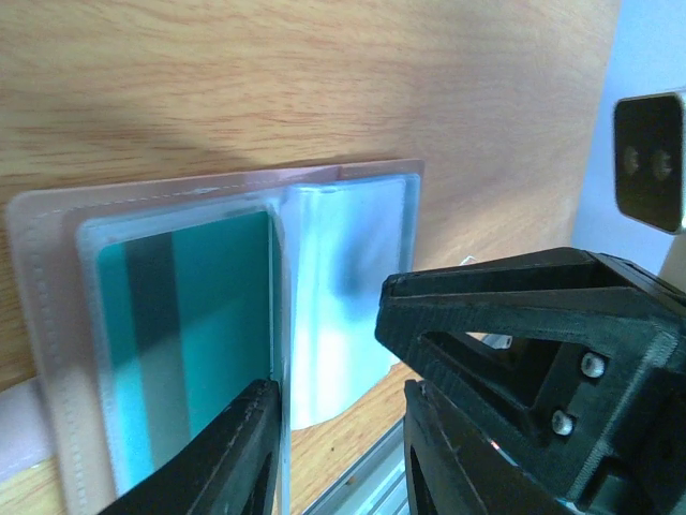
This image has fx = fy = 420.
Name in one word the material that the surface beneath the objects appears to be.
Wood
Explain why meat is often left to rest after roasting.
Resting lets the juices settle back through the meat so that less runs out when it is cut.
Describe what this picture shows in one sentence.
A black gripper reaches over an open holder with clear plastic sleeves and a teal panel with a dark stripe, lying on a wood-grain surface.
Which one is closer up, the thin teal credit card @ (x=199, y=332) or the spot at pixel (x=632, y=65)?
the thin teal credit card @ (x=199, y=332)
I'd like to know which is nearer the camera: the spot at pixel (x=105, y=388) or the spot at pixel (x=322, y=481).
the spot at pixel (x=105, y=388)
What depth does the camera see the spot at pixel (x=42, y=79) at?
approx. 8.3cm
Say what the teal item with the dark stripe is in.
A clear plastic sleeve
